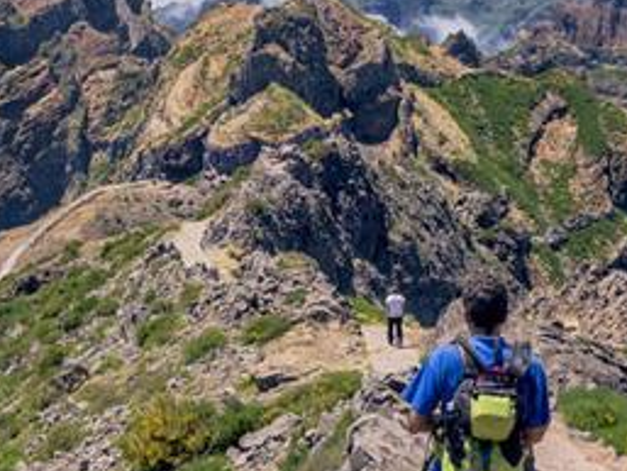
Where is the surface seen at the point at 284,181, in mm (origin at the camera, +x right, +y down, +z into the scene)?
(-2079, -3711, 78271)

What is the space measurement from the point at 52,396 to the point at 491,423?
35048 mm

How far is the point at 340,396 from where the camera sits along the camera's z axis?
30.9m

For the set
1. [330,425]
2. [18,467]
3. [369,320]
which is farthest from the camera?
[369,320]

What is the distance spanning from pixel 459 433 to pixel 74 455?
24158 millimetres

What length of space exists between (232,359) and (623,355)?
67.6 feet

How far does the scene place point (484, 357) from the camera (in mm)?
13427

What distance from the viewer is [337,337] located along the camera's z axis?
4057cm

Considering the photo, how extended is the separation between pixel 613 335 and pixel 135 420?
137 feet

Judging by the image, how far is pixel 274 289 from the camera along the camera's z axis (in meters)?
46.0

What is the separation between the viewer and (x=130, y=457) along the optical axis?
101ft

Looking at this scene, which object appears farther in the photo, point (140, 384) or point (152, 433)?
point (140, 384)

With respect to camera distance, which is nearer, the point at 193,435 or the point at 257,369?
the point at 193,435

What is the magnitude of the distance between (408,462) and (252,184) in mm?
56640

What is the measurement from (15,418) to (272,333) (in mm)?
11420

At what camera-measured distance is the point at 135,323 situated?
52.5 metres

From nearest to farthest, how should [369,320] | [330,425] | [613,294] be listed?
[330,425] < [369,320] < [613,294]

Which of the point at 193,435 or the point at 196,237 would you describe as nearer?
the point at 193,435

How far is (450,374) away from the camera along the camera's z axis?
13.4 metres

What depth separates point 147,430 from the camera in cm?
3110

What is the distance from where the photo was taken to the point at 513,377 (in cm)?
1322

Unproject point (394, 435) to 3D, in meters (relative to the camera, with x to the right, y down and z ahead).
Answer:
(1.65, 4.15, 23.82)

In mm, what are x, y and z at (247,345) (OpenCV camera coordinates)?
(-2398, 3959, 40666)
